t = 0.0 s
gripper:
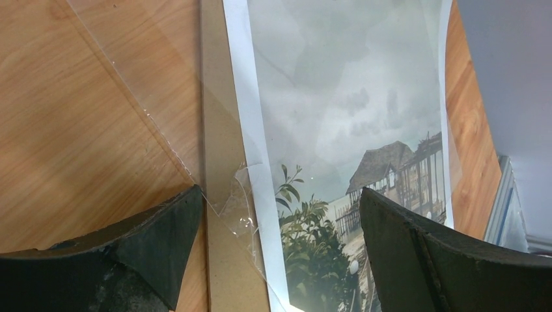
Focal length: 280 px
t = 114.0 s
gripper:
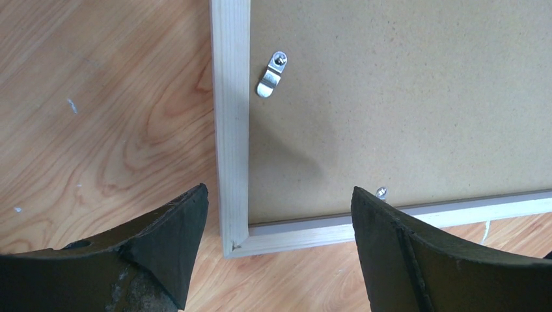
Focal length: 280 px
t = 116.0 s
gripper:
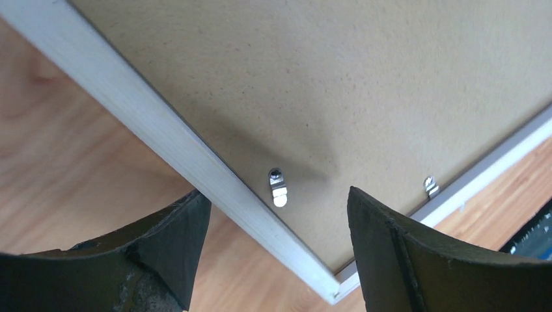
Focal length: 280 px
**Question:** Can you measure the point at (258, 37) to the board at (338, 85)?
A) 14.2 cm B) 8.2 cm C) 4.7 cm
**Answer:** C

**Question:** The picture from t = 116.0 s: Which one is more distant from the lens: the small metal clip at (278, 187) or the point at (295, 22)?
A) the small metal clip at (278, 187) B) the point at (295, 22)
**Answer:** A

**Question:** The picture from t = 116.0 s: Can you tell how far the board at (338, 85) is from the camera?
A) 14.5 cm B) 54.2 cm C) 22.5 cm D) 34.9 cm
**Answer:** A

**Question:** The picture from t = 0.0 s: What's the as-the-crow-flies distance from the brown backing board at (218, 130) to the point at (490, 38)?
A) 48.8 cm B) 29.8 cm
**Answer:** A

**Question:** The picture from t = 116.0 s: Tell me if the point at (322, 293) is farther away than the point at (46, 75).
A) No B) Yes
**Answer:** B

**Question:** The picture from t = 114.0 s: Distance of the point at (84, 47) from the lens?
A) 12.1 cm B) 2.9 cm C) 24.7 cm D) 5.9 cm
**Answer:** A

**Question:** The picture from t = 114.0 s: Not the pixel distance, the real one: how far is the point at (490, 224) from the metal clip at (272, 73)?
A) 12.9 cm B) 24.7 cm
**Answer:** B

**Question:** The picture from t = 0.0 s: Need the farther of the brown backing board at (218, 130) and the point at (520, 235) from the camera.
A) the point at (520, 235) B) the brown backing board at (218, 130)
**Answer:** A

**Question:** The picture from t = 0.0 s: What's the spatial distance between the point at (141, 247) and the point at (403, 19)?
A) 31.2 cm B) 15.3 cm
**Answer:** A

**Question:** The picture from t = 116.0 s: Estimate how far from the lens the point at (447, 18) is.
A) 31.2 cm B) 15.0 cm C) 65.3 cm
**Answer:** B

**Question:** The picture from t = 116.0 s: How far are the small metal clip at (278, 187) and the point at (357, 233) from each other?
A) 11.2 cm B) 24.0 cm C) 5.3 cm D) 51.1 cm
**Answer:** C

